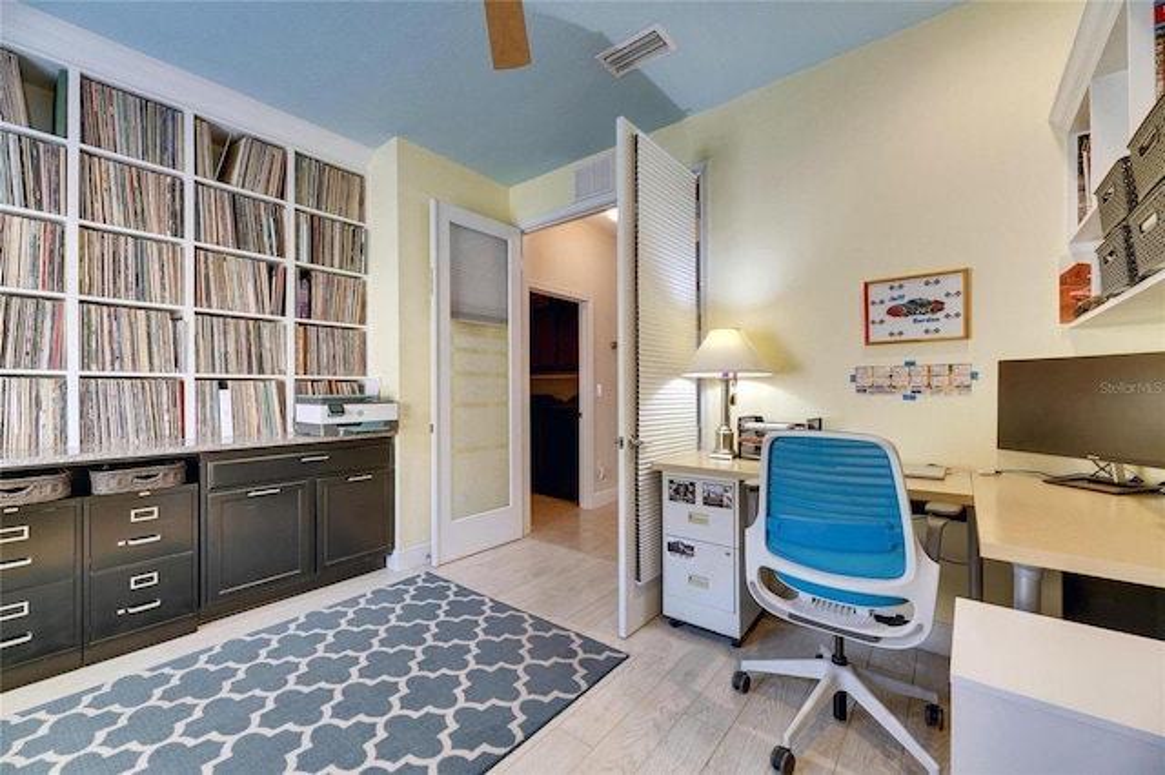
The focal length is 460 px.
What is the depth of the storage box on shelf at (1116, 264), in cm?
127.5
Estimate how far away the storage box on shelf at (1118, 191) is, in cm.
126.0
